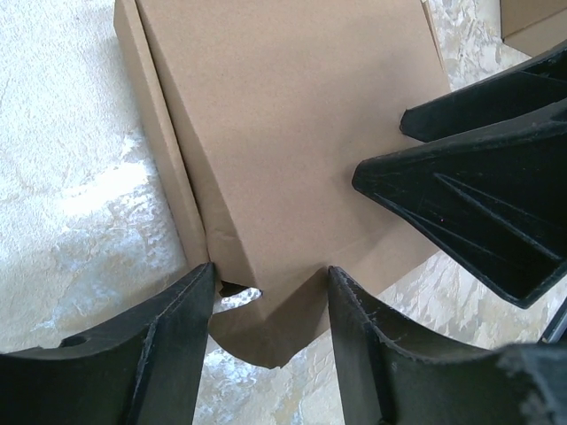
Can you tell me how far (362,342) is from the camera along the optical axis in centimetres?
8.0

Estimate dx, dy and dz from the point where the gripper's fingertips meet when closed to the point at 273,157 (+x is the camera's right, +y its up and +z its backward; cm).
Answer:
(0.1, 4.9, 0.0)

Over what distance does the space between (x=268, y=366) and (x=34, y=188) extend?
0.125 metres

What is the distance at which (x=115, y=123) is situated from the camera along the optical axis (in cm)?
16.4

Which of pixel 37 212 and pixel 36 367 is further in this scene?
pixel 37 212

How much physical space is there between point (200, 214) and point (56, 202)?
0.066 meters

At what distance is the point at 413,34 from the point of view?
0.228 metres

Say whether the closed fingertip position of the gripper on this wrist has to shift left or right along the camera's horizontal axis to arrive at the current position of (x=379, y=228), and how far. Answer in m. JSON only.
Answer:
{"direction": "right", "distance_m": 0.054}

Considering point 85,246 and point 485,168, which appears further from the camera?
point 85,246

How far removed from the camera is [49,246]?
14.9cm

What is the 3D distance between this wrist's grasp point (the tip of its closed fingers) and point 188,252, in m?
0.044

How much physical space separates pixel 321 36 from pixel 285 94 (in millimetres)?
46

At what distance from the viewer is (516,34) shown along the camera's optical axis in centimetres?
32.7

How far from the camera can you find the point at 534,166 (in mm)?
106

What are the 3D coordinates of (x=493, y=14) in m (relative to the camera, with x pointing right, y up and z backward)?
(0.200, 0.196, -0.333)

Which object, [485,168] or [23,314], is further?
[23,314]

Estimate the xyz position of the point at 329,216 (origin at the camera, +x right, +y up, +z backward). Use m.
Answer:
(0.018, -0.001, -0.158)

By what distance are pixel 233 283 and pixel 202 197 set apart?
0.039 m

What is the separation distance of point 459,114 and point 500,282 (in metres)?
0.098

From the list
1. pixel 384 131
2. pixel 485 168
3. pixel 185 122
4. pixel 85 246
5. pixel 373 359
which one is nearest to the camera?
pixel 373 359

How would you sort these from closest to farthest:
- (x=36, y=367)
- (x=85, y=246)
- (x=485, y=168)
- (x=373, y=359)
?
1. (x=36, y=367)
2. (x=373, y=359)
3. (x=485, y=168)
4. (x=85, y=246)

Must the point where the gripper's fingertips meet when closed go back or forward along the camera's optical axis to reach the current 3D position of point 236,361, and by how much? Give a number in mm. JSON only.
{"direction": "forward", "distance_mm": 40}

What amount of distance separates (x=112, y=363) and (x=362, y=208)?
5.28 inches

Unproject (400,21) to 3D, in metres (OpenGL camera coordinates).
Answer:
(0.072, 0.125, -0.221)

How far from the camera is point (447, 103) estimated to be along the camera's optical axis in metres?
0.181

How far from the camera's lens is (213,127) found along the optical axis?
13.7 centimetres

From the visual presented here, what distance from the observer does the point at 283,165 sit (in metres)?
0.150
